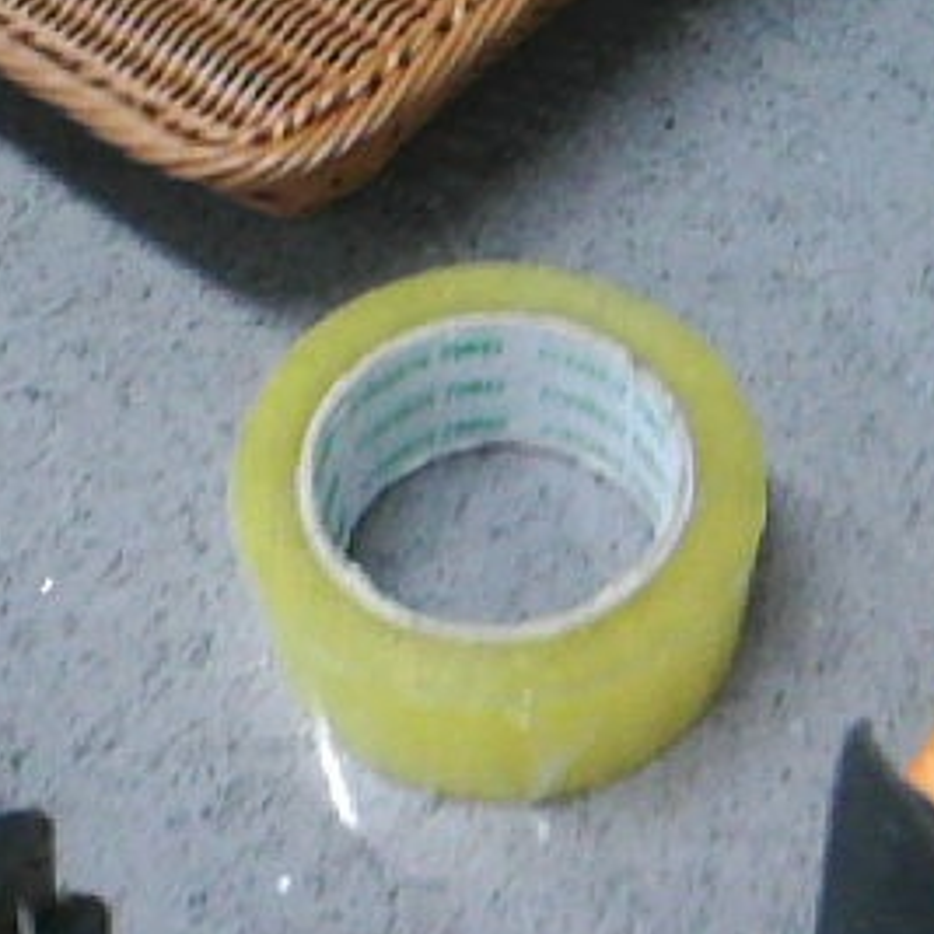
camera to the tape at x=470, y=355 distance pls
38.3 centimetres
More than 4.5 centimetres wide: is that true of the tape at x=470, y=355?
yes
